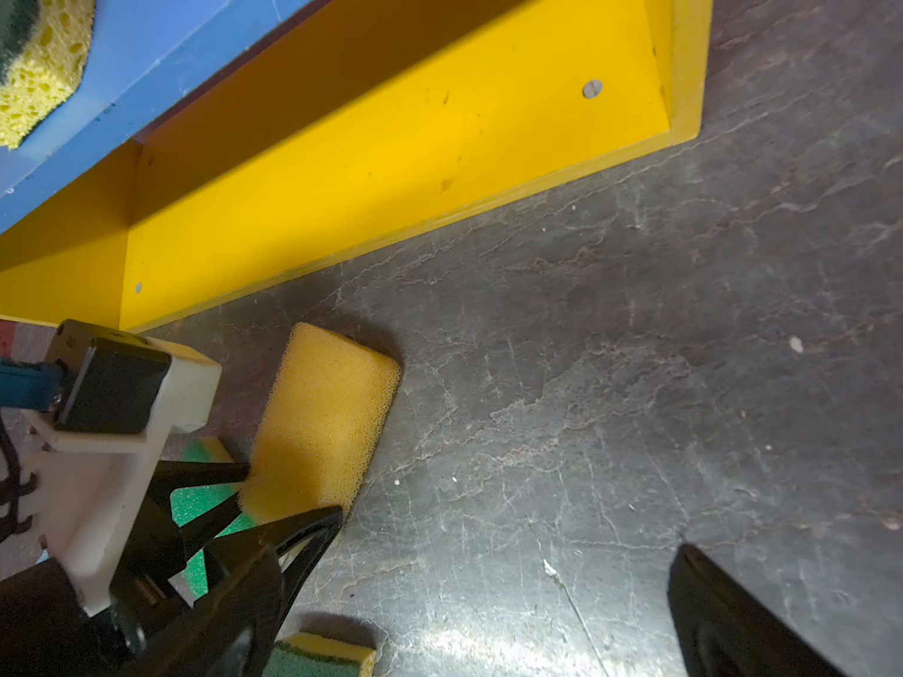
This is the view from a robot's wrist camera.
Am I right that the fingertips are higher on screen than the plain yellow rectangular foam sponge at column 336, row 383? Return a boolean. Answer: False.
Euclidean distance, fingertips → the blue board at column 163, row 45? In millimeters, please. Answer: It measures 179 mm.
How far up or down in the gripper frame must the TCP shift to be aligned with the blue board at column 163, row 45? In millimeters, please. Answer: It's 112 mm up in the gripper's frame.
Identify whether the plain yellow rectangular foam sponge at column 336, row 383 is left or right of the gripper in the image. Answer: Looks like left.
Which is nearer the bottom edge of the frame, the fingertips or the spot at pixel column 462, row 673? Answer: The spot at pixel column 462, row 673 is closer to the bottom edge than the fingertips.
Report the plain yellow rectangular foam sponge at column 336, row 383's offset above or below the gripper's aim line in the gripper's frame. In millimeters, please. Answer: Go 32 mm down.
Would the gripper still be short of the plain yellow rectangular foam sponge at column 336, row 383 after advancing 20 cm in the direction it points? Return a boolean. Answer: false
